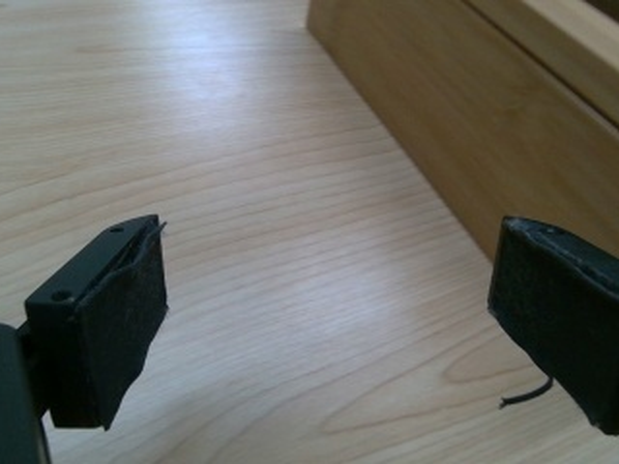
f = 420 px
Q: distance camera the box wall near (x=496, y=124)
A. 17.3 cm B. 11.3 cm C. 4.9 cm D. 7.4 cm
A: A
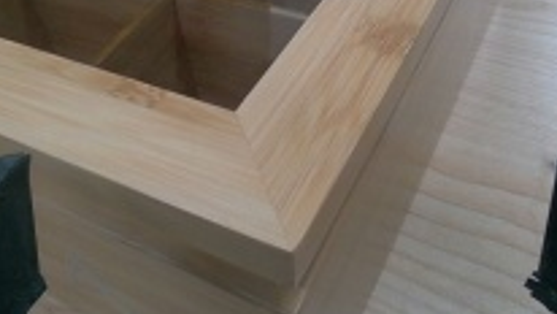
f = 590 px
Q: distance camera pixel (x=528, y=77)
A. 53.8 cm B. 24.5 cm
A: B
